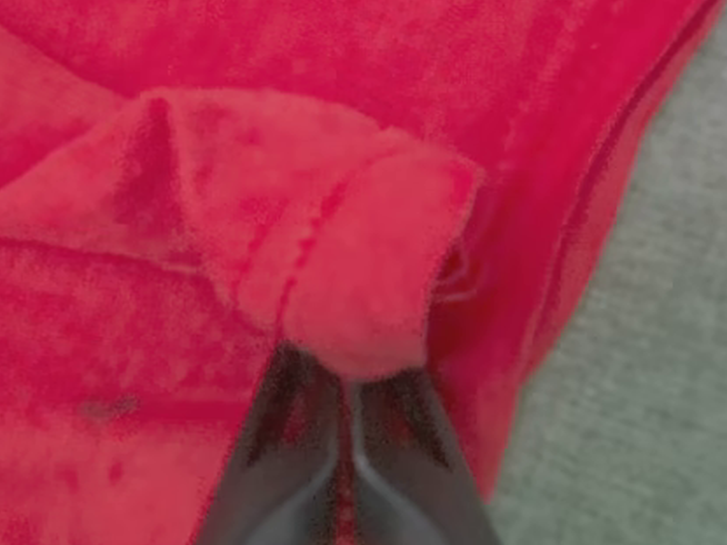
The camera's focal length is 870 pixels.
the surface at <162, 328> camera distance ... 0.105 m
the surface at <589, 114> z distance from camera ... 0.104 m
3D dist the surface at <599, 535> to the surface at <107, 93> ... 0.080 m
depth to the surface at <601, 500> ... 0.101 m
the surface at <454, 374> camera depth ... 0.101 m
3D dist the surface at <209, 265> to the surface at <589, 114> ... 0.048 m
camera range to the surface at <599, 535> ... 0.101 m
